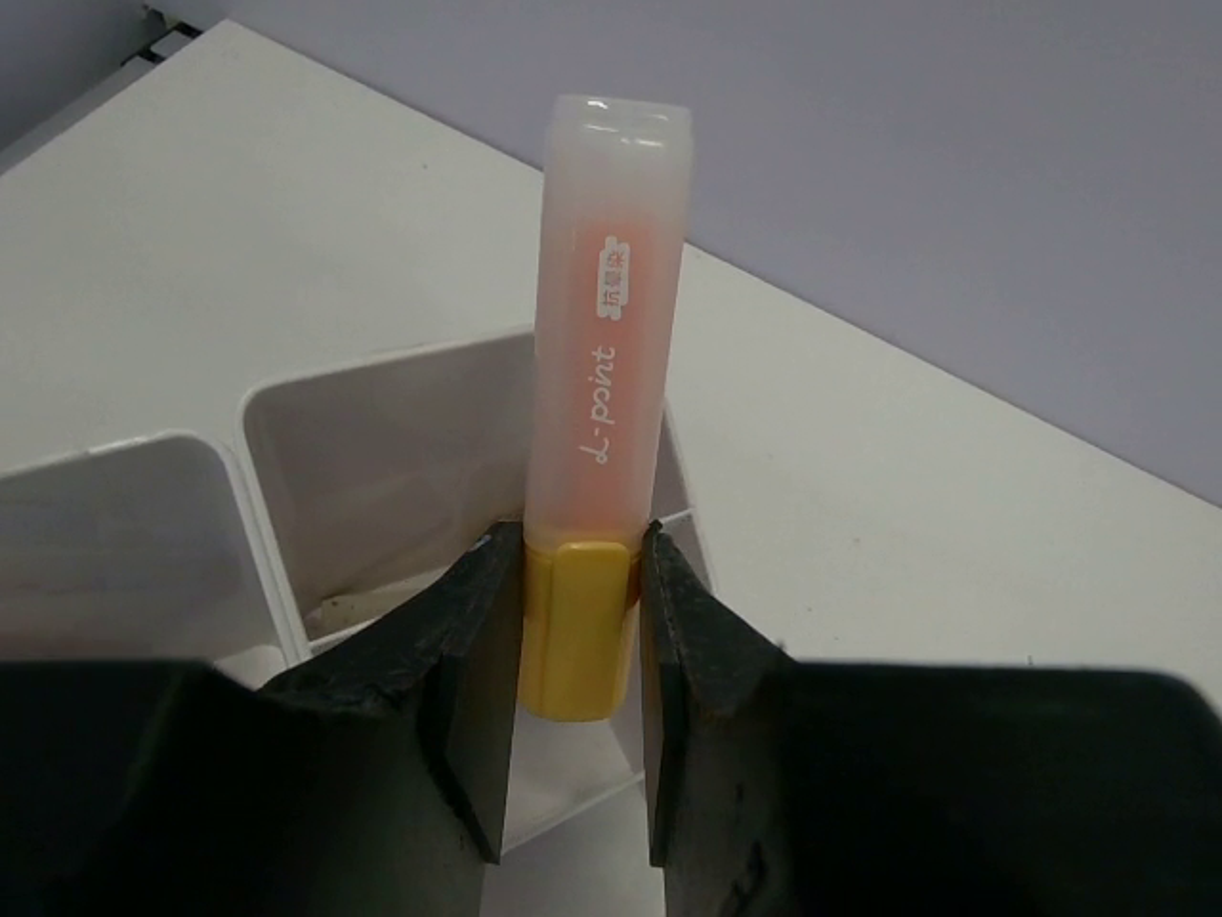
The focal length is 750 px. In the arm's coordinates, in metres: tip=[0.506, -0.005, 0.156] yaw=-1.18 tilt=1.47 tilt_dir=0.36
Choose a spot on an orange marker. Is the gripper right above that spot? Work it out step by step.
Orange marker: pixel (617, 170)
Spot straight below the gripper: (580, 549)
Error right in the picture ≈ -0.011 m, ignoring height (the point only appears right of the landing spot because of the viewpoint)
Error up in the picture ≈ 0.035 m
Picture right, in the arm's axes = (cos(yaw), sin(yaw)) = (cos(-1.18), sin(-1.18)) = (0.381, -0.925)
Picture up, in the arm's axes = (-sin(yaw), cos(yaw)) = (0.925, 0.381)
Move = error right × picture right + error up × picture up = -0.011 × (0.381, -0.925) + 0.035 × (0.925, 0.381) = (0.028, 0.024) m
New position = tip + move = (0.506, -0.005) + (0.028, 0.024) = (0.534, 0.019) m
Length of the move = √(0.028² + 0.024²) = 0.037 m
Lined up (within 0.02 m)? 0.037 ≥ 0.02, so no
